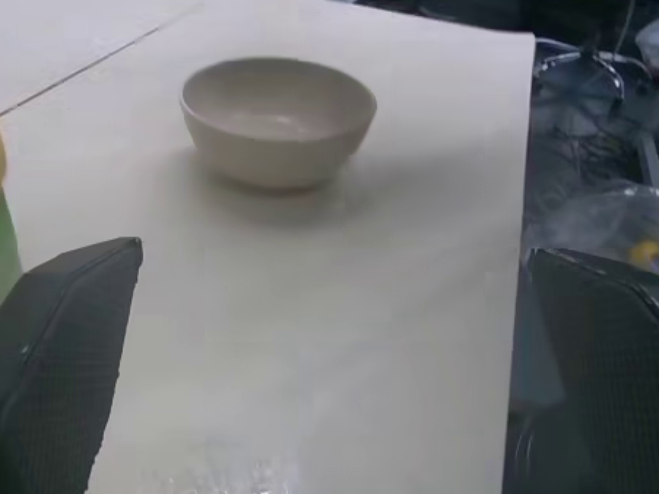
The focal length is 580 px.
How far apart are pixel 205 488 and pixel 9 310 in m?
0.172

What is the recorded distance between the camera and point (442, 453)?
24.4 centimetres

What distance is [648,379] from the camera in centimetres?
7.2

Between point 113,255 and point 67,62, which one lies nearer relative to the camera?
point 113,255

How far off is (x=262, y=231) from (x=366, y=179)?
0.094 m

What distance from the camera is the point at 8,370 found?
0.196 ft

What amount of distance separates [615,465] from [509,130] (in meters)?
0.446

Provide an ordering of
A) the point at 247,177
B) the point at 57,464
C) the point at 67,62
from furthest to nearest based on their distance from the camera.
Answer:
the point at 67,62
the point at 247,177
the point at 57,464

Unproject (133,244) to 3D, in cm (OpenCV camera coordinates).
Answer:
(-3.4, 0.0, 9.8)

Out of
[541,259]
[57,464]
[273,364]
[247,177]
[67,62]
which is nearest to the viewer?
[57,464]

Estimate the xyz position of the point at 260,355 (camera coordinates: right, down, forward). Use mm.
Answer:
(-32, 51, 271)

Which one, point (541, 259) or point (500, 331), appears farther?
point (500, 331)

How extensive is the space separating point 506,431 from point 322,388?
0.267ft

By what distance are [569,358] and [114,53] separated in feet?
1.804

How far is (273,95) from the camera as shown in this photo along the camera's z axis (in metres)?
0.419

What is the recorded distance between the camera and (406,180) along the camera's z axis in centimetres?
40.6

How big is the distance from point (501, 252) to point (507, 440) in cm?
13.4

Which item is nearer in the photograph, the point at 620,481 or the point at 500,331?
the point at 620,481

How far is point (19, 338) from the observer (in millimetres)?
63

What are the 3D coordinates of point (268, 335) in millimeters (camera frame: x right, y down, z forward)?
(-30, 43, 282)

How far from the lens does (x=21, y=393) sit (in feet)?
0.194

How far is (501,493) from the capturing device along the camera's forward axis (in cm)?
23.3

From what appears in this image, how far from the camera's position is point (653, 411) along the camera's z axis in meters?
0.071
